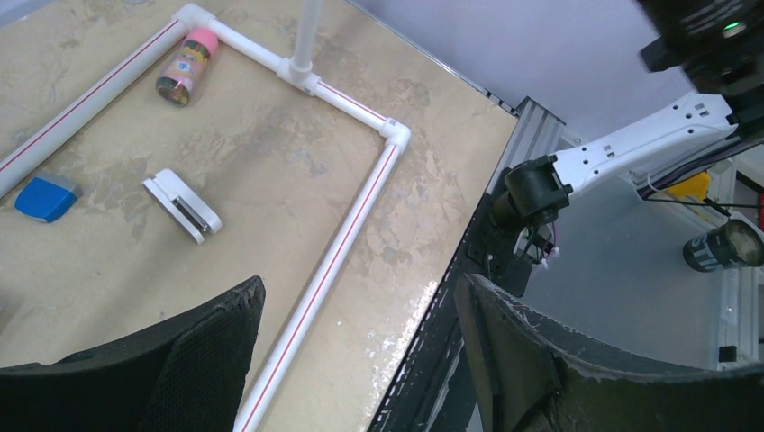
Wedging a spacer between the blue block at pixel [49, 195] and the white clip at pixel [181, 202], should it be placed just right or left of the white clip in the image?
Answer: Left
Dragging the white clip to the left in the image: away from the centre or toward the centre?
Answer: Away from the centre
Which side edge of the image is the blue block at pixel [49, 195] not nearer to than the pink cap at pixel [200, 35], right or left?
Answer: Right
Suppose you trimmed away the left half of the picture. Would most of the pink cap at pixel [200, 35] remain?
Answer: No
